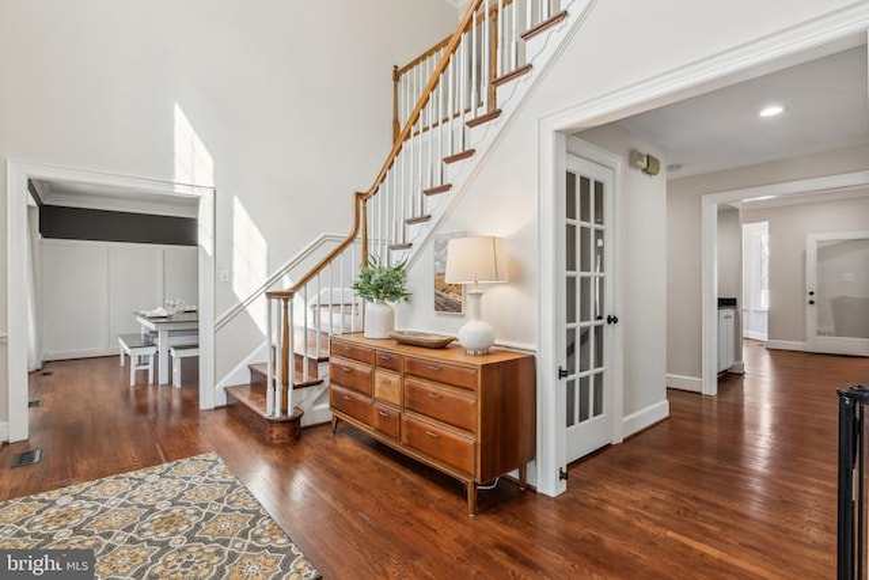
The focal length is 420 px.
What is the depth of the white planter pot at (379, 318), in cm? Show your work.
Endpoints: (378, 301), (378, 339)
True size ≈ 29.3 cm
Size in the image = 339 − 301 = 38 px
Distance from the camera = focal length × true size / size in the image = 420 × 29.3 / 38 = 323.8 cm
